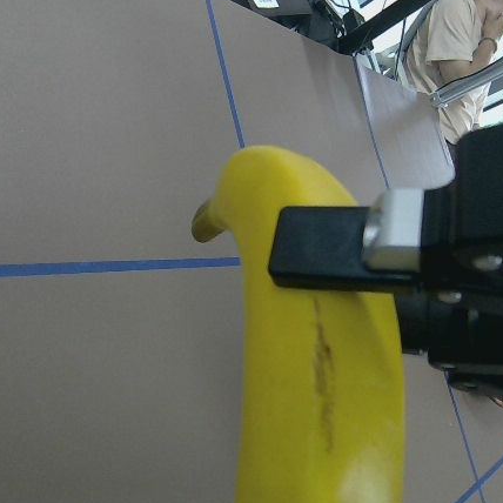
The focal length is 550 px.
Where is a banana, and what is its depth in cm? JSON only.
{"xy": [321, 437], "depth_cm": 13.6}
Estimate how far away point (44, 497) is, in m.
0.40
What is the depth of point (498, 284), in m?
0.13
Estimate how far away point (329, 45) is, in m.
1.15
